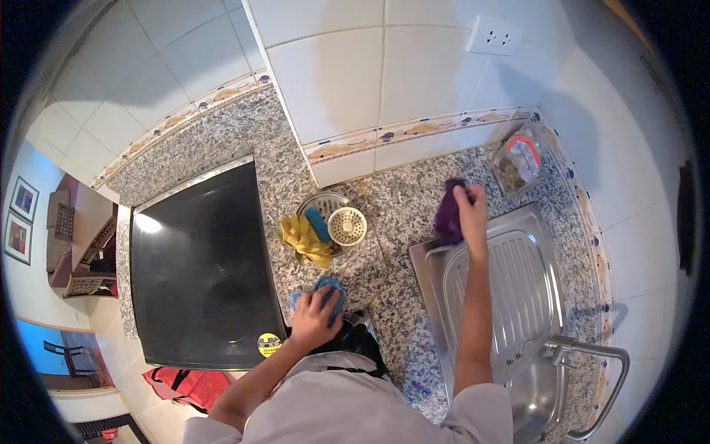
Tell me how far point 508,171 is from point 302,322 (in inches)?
23.99

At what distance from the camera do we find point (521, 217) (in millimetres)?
504

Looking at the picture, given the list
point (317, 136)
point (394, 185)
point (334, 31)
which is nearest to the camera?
point (334, 31)

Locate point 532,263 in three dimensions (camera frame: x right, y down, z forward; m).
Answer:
(0.510, 0.125, 0.466)

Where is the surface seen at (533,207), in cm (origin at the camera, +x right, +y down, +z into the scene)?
(55.1, -3.2, 50.6)

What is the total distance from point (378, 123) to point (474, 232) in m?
0.258

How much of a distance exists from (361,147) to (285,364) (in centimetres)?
45.5

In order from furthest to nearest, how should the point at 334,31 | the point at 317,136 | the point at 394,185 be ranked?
the point at 394,185 > the point at 317,136 > the point at 334,31

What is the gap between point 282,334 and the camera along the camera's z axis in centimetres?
48.0

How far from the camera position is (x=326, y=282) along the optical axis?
46.8 centimetres

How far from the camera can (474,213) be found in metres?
0.360

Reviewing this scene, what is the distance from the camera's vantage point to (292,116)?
314mm

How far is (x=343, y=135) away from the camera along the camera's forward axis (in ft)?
1.278

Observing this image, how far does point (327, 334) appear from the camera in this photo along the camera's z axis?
0.410m

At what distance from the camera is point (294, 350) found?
0.376 meters

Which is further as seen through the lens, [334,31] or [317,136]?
[317,136]

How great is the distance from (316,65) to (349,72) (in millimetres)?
49

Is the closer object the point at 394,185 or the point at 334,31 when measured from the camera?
the point at 334,31

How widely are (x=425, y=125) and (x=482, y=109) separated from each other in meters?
0.157

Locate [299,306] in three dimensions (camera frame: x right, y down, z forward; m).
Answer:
(-0.098, 0.177, 0.427)

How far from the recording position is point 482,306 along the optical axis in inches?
12.85

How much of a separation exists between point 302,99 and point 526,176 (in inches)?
21.23
